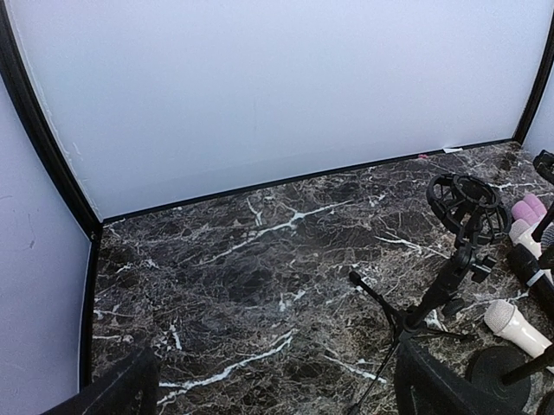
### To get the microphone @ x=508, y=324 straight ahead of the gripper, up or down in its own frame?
down

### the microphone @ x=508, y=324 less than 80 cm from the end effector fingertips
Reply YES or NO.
YES

